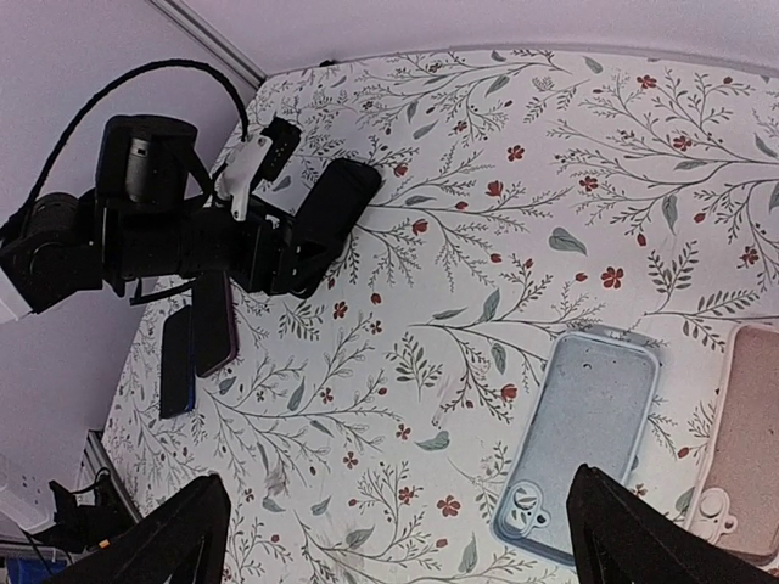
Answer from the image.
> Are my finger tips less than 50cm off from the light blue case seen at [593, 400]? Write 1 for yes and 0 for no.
1
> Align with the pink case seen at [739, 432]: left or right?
Right
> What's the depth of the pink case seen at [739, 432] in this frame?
Around 18.3cm
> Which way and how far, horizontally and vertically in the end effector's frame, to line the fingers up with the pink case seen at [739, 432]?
21.3cm to the right, then 7.0cm down
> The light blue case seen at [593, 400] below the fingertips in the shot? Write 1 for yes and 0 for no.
0
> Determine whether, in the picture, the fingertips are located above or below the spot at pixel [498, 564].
Above
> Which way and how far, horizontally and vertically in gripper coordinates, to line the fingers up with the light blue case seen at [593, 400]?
13.2cm to the right, then 8.3cm down
